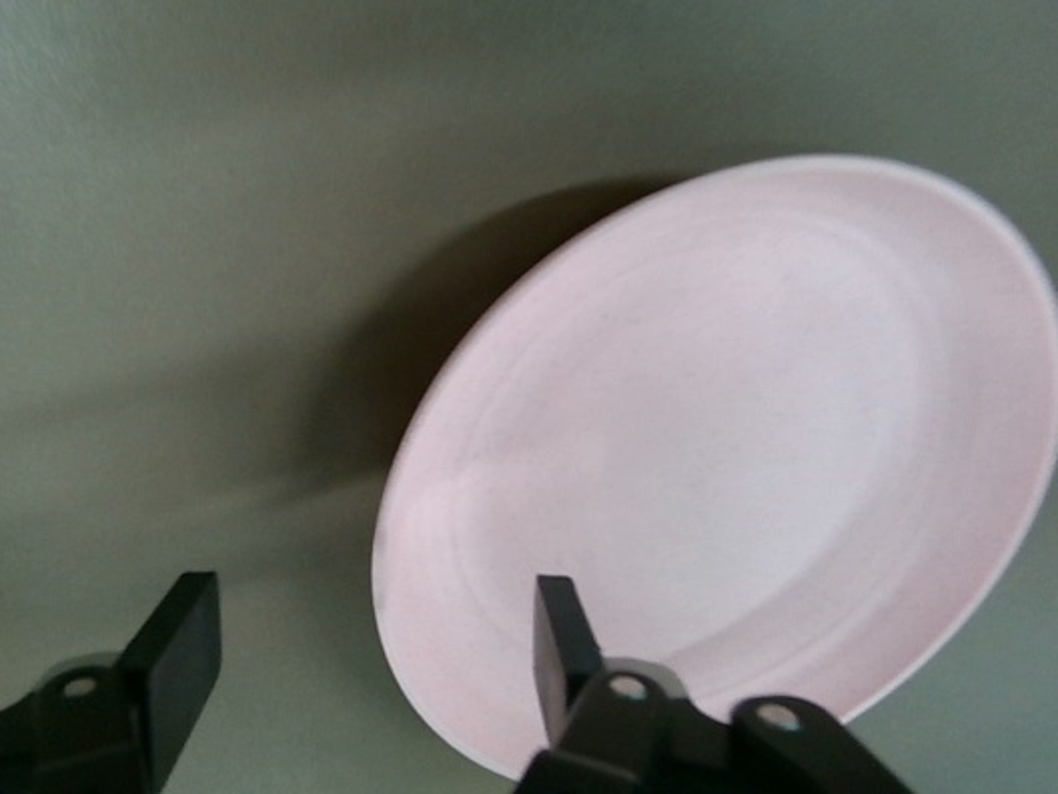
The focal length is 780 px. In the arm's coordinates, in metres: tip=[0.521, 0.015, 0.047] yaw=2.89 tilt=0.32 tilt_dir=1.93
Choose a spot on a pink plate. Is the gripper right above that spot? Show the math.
Pink plate: at (758, 412)
Where the gripper would land: (351, 522)
Offset right in the image ≈ 0.114 m
Offset up in the image ≈ 0.022 m
Image right, in the arm's axes = (cos(yaw), sin(yaw)) = (cos(2.89), sin(2.89)) = (-0.969, 0.249)
Image up, in the arm's axes = (-sin(yaw), cos(yaw)) = (-0.249, -0.969)
Move = offset right × image right + offset up × image up = 0.114 × (-0.969, 0.249) + 0.022 × (-0.249, -0.969) = (-0.116, 0.007) m
Target = tip + move = (0.521, 0.015) + (-0.116, 0.007) = (0.405, 0.022) m
Length of the move = √((-0.116)² + 0.007²) = 0.116 m
Lined up (within 0.02 m)? 0.116 ≥ 0.02, so no
